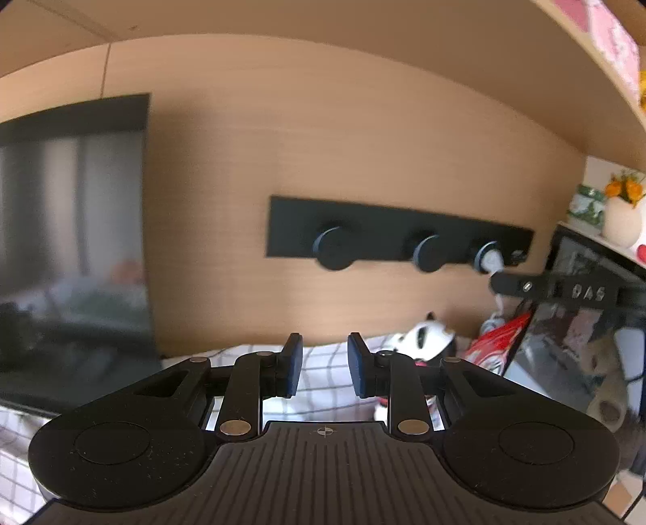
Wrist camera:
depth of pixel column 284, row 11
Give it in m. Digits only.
0.202
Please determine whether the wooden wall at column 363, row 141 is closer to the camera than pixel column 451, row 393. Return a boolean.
false
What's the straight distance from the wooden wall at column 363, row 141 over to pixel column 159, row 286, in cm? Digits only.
34.3
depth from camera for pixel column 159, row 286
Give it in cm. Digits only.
38.4
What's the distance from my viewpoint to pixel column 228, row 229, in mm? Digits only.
375
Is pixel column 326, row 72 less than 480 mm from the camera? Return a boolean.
true
